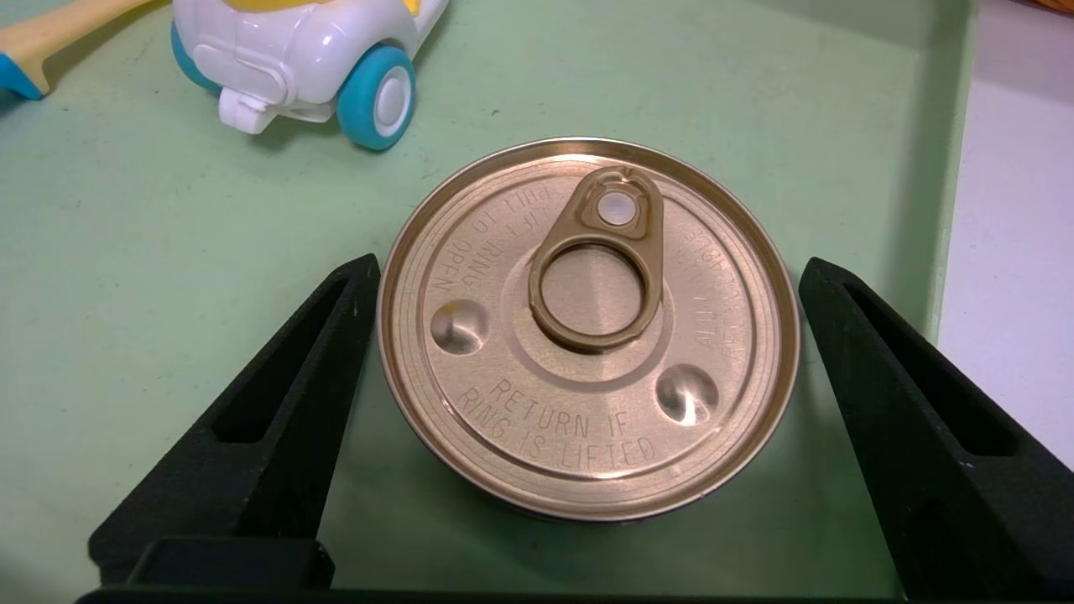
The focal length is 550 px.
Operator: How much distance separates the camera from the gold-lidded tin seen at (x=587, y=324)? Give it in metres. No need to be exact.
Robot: Roughly 0.10 metres.
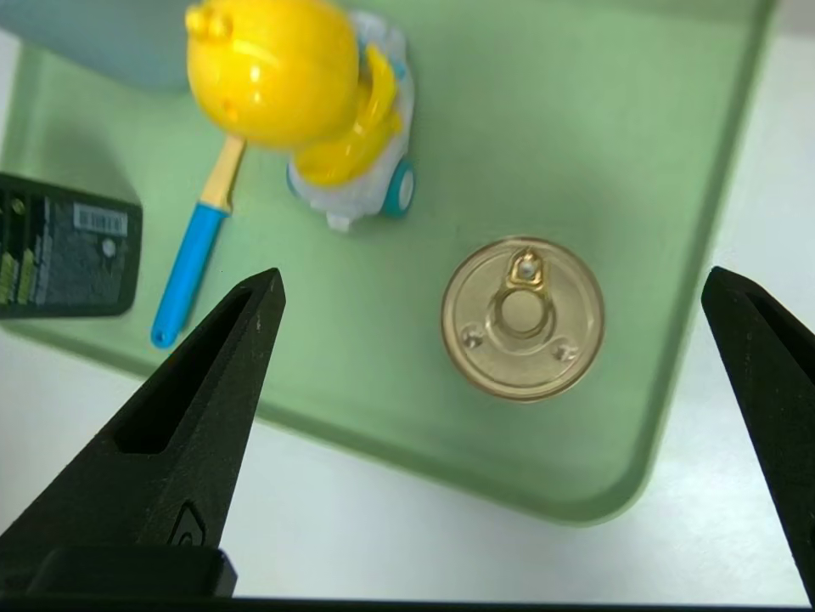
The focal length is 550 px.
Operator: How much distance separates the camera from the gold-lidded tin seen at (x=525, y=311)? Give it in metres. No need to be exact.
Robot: Roughly 0.22 metres.
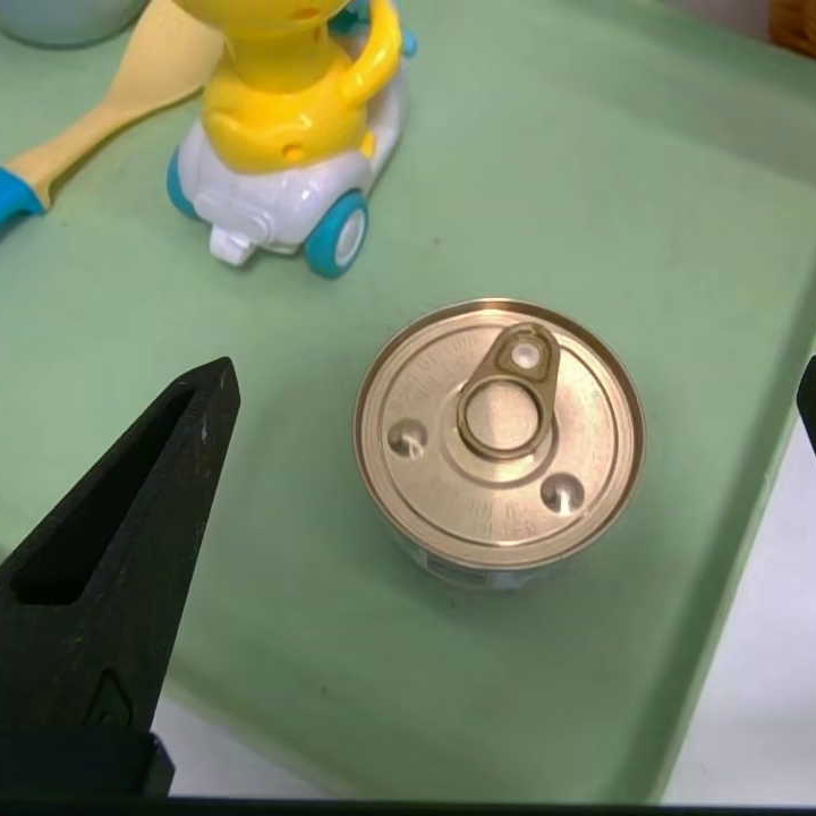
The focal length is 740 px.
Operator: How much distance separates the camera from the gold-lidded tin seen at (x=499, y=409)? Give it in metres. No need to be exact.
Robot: Roughly 0.17 metres.
